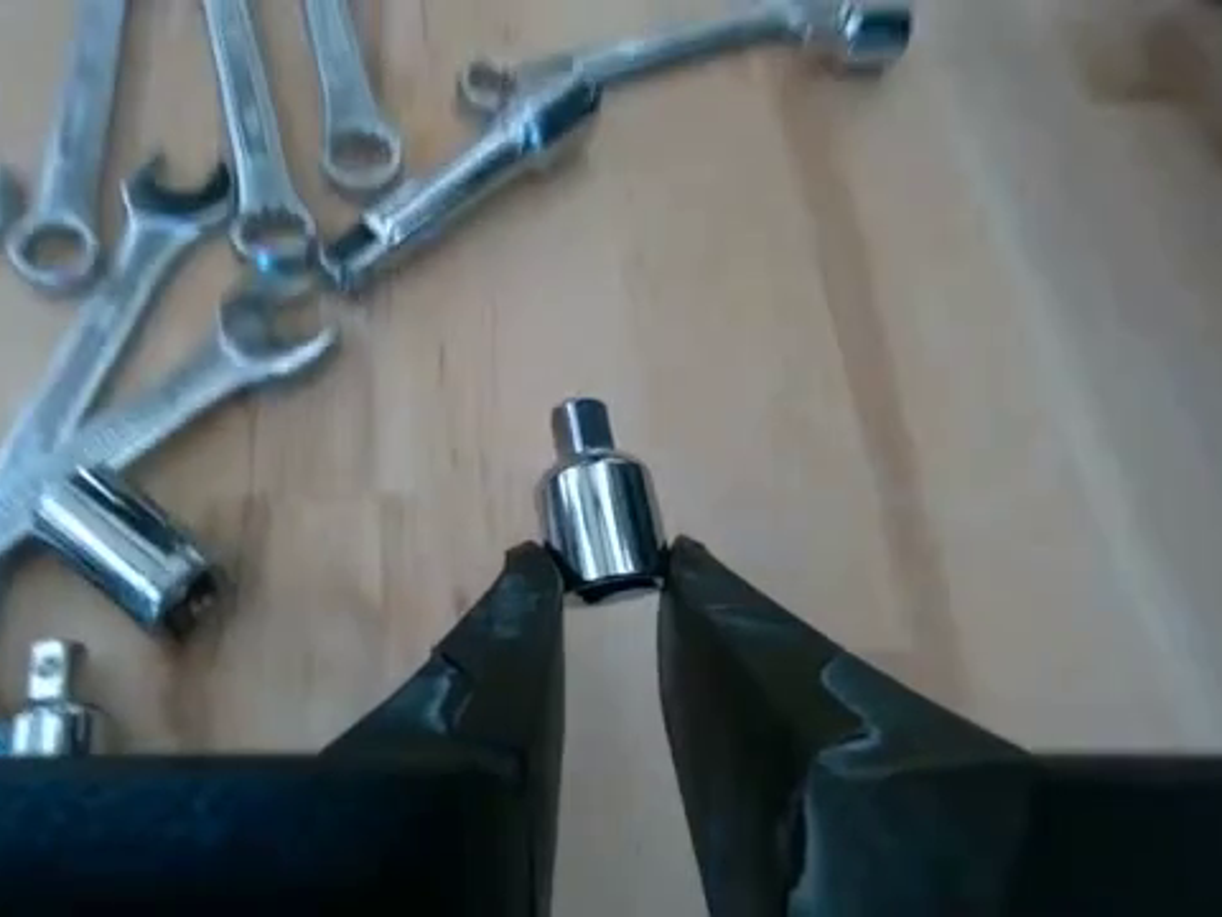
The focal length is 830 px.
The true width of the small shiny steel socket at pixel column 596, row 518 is 1.4 centimetres.
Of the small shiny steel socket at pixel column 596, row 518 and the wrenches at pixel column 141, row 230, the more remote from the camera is the wrenches.
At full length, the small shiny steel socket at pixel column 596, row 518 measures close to 2.6 centimetres.
